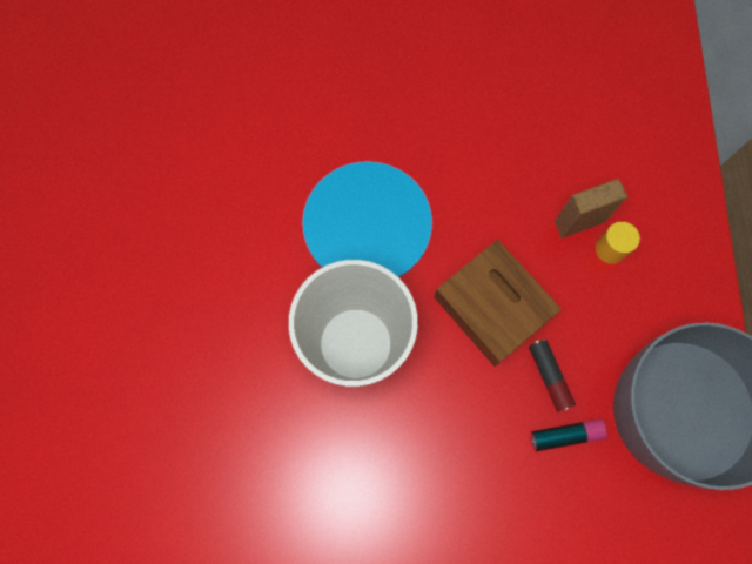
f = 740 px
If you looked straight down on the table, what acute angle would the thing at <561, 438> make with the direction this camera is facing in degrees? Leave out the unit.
79

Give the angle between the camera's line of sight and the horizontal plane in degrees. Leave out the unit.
75

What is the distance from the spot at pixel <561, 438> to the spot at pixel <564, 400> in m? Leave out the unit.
0.03

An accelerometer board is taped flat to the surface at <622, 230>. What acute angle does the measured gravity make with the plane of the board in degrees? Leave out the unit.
90

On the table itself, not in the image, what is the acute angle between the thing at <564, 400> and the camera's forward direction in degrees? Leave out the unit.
22

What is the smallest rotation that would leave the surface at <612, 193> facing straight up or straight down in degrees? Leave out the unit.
1

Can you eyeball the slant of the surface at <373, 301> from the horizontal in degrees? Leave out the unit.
81

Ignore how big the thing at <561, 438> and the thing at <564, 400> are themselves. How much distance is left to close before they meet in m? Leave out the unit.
0.01

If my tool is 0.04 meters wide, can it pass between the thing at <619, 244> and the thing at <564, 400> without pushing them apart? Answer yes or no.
Yes

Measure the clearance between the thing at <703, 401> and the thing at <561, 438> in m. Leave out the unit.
0.01

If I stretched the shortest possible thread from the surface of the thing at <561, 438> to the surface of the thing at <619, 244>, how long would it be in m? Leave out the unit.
0.12

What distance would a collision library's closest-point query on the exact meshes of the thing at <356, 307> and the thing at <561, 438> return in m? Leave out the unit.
0.11

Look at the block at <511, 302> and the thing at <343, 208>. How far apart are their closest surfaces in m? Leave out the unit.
0.03

